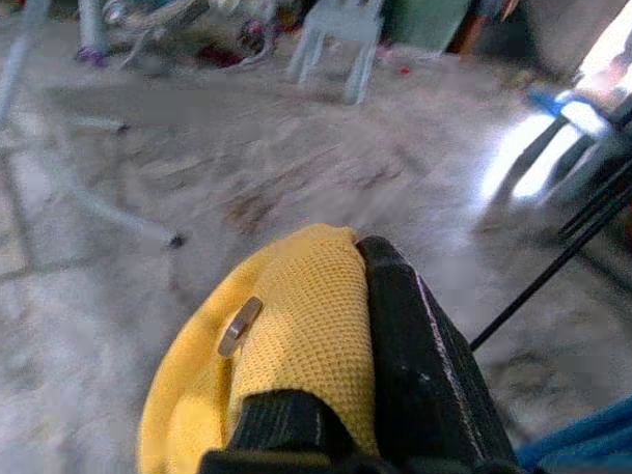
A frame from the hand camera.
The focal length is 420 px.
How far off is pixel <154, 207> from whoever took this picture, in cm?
104 centimeters
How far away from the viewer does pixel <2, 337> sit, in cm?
77 centimeters
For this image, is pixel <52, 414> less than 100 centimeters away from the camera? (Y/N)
Y
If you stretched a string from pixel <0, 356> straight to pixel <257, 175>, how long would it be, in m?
0.74 meters
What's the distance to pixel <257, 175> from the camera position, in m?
1.23 meters
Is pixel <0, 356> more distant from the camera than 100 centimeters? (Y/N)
N
